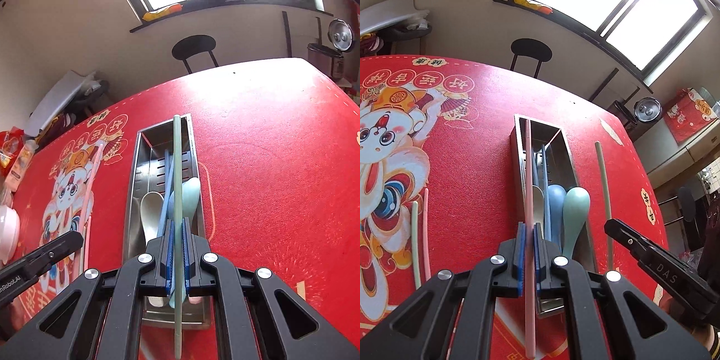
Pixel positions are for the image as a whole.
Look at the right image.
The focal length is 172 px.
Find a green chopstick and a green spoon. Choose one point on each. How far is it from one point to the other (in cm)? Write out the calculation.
Green chopstick: at (415, 237), depth ≈ 15.5 cm
Green spoon: at (575, 204), depth ≈ 22.2 cm
Offset in the image plane ≈ 19.3 cm
Depth offset = 22.2 − 15.5 = 6.7 cm
Straight-line distance = √(offset in the image plane² + depth offset²) = √(19.3² + 6.7²) = 20.4 cm
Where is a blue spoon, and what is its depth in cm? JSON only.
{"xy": [556, 198], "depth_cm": 23.9}
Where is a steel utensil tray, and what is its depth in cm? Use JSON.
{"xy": [516, 143], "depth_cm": 25.5}
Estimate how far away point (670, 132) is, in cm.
123.7
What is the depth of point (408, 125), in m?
0.215
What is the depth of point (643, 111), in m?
1.176
